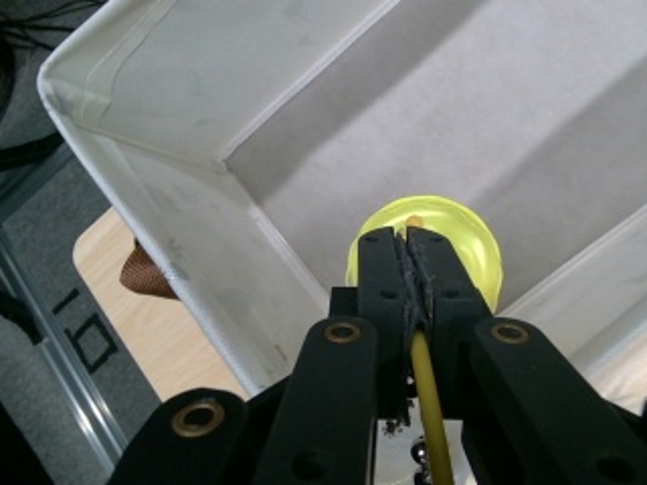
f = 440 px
farther from viewpoint the surface at (59, 445) vs the surface at (162, 73) - The surface at (59, 445).
point-to-point distance the surface at (178, 261)–the surface at (23, 399) - 132.4cm.
the surface at (178, 261) camera range - 22.1cm.
the surface at (83, 168) depth (from camera) - 123.2cm.
